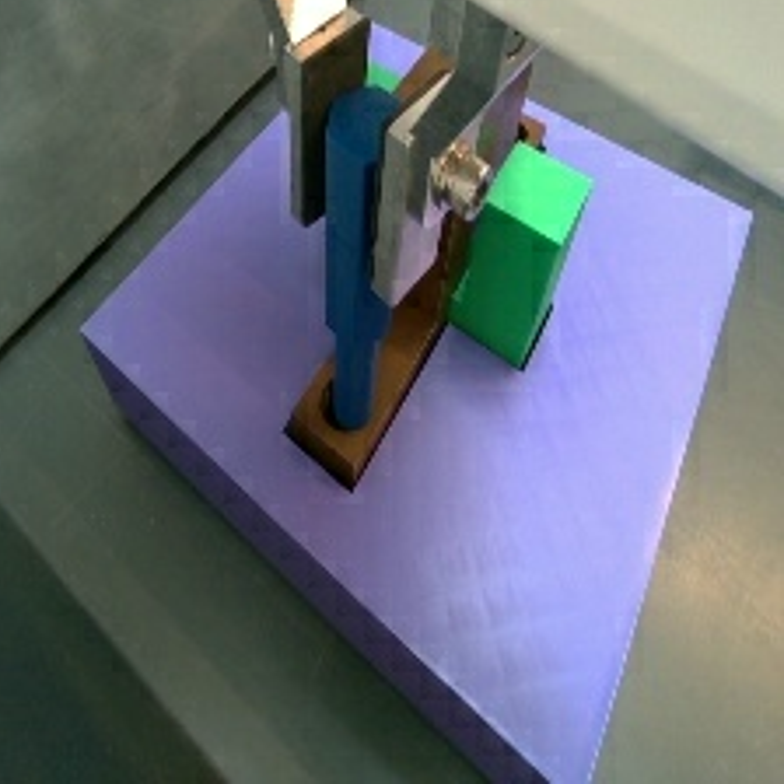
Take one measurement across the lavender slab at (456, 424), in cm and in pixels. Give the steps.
True span ≈ 23.9 cm
Edges: (299, 585), (688, 187)
Span in the image = √((688 − 299)² + (585 − 187)²) = 557 px
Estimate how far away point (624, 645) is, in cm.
17.9
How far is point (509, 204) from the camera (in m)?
0.194
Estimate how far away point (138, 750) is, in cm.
18.7
